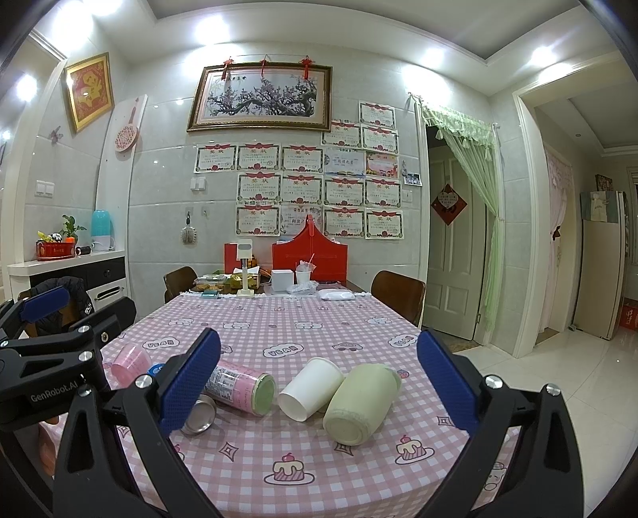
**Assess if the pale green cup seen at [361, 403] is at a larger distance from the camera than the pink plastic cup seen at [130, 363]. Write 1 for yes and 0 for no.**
0

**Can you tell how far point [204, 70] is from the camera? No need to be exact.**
Its depth is about 4ft.

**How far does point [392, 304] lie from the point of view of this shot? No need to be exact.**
The camera is 4ft from point [392, 304].

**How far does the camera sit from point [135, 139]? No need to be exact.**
About 4ft.

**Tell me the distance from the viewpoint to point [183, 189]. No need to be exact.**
I'd estimate 5ft.

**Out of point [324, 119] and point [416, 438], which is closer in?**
Going with point [416, 438].

